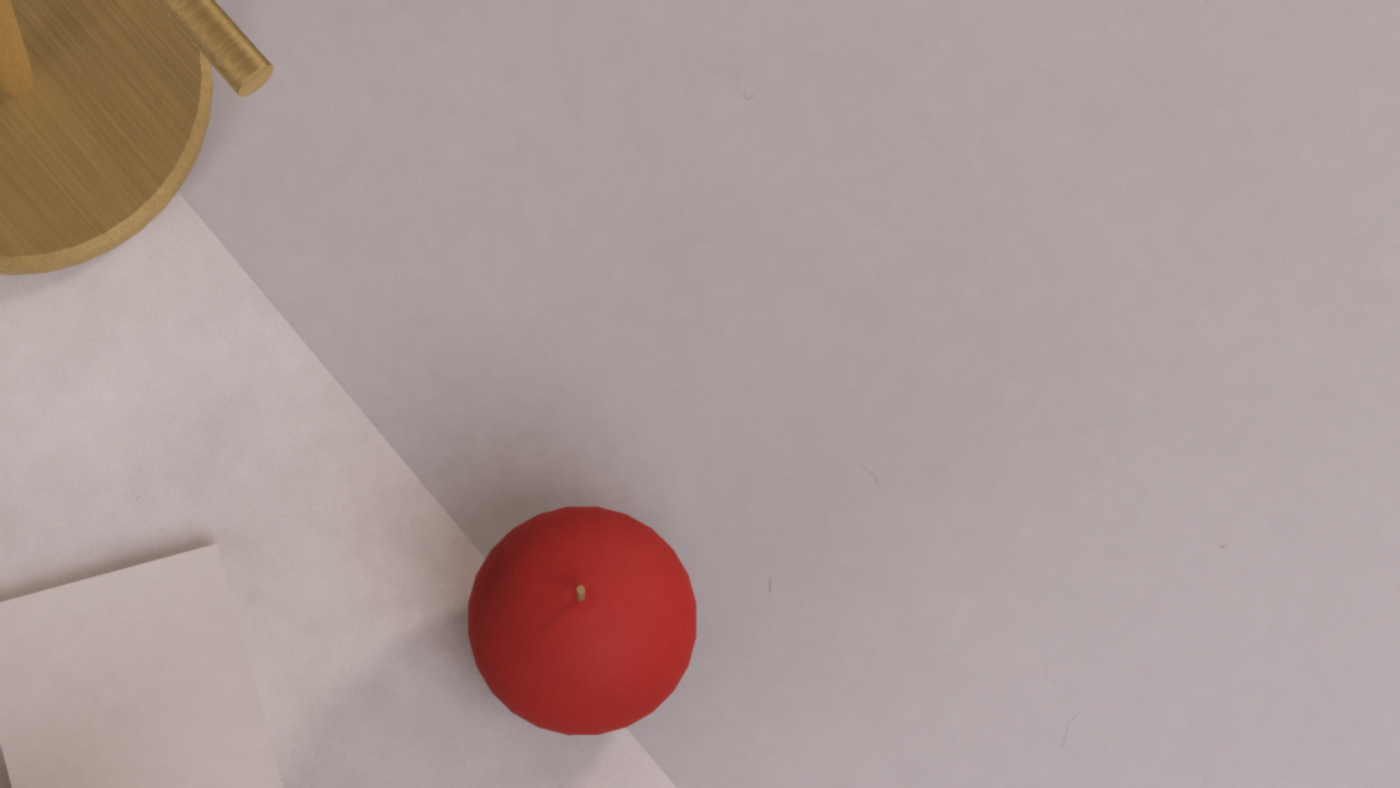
Query: Give me the depth of the spot at [1117, 312].
(A) 6.29 m (B) 10.94 m (C) 3.62 m (D) 2.08 m
Result: (D) 2.08 m
Query: What's the depth to the spot at [534, 599]?
(A) 3.40 m (B) 1.99 m
Result: (B) 1.99 m
Query: Guess how far the spot at [77, 684] is from the lens.
(A) 4.44 m (B) 2.04 m
Result: (B) 2.04 m
Query: Along the viewing direction, how far away is the spot at [89, 108]?
(A) 2.98 m (B) 4.26 m (C) 2.08 m (D) 1.45 m
Result: (C) 2.08 m
Query: From the camera's point of view, is the spot at [151, 620] more than 4.4 m away?
(A) Yes (B) No
Result: (B) No
Query: Work out how far the spot at [793, 358] is from the camera's viewpoint.
(A) 1.43 m (B) 0.98 m (C) 3.02 m (D) 2.08 m
Result: (D) 2.08 m
Query: What's the depth of the spot at [170, 643] in this frame?
(A) 4.33 m (B) 2.04 m
Result: (B) 2.04 m
